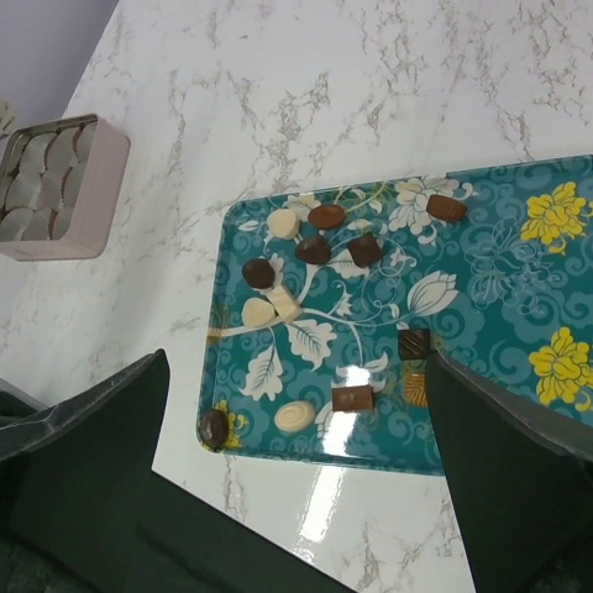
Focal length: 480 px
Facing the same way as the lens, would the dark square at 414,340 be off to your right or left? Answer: right
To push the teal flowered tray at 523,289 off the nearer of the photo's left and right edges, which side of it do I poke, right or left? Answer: left
